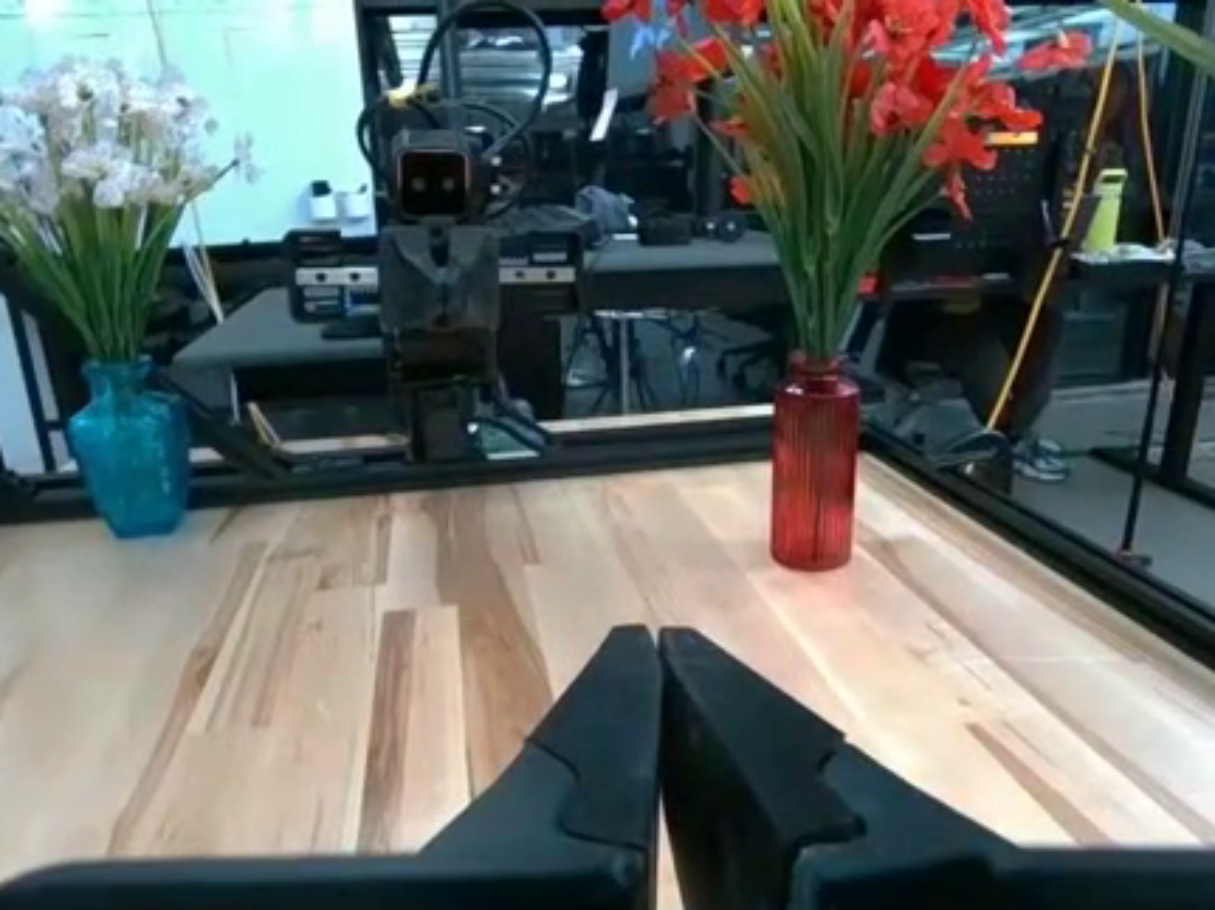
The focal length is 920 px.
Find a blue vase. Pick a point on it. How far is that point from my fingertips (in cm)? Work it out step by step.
Where the fingertips would meet: pixel (673, 665), depth ~ 10.9 cm
Blue vase: pixel (128, 449), depth ~ 64.9 cm
Forward = object depth - fingertip depth = 64.9 - 10.9 = 54.0 cm
Right of the fingertips ~ -33.6 cm
Down from the fingertips ~ -6.1 cm
Straight-line distance = sqrt(forward**2 + right**2 + down**2) = sqrt(54.0**2 + (-33.6)**2 + (-6.1)**2) = 63.9 cm
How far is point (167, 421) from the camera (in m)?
0.66
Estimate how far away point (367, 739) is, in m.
0.42
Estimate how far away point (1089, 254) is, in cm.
254.0
